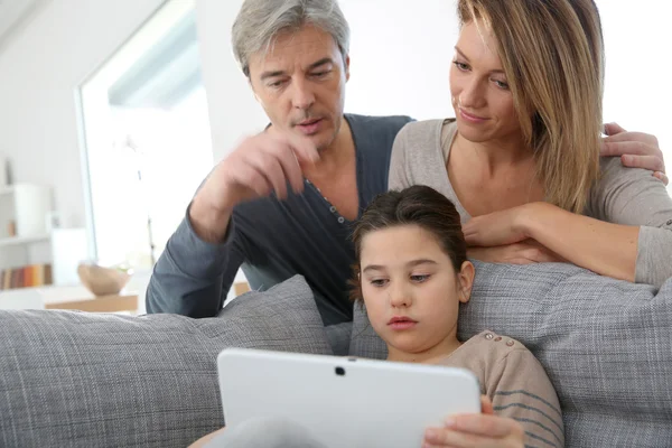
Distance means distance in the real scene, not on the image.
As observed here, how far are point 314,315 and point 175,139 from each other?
469cm

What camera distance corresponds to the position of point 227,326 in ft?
4.07

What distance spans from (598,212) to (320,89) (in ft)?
2.10

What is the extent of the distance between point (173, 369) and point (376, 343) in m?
0.43

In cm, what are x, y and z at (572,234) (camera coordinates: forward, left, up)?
(125, -40, -2)

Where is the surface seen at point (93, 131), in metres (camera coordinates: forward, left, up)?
(6.14, 2.01, 0.76)

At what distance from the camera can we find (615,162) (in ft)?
4.60

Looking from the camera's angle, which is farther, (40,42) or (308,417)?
(40,42)

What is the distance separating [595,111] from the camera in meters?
1.36

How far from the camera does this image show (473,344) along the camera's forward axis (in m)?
1.17

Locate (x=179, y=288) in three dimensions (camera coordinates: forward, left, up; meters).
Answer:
(1.36, 0.29, -0.12)

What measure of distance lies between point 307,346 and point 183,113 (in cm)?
477

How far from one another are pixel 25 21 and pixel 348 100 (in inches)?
191

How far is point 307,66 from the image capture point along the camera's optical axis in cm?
162

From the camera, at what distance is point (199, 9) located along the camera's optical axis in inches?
171

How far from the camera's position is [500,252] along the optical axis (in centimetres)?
139

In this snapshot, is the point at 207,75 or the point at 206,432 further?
the point at 207,75

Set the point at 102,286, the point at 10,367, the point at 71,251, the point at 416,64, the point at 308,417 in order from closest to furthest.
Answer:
the point at 308,417 → the point at 10,367 → the point at 416,64 → the point at 102,286 → the point at 71,251

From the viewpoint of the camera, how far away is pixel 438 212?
131cm

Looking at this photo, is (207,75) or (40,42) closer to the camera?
(207,75)

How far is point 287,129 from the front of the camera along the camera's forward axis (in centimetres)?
163

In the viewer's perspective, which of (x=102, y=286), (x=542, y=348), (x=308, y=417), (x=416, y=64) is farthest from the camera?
(x=102, y=286)

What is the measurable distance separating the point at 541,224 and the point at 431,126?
0.41 metres
